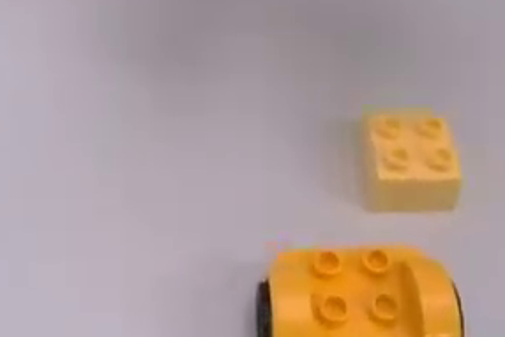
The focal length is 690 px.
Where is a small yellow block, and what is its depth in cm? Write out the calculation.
Position in the image: (410, 156)
Edges: (411, 110), (411, 210)
Span in the image = 210 - 110 = 100 px
True span ≈ 4.1 cm
Depth = focal length · true span / span in the image = 690 · 4.1 / 100 = 28.3 cm
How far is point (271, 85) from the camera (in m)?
0.312
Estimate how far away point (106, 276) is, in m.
0.237
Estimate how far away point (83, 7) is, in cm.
34.4
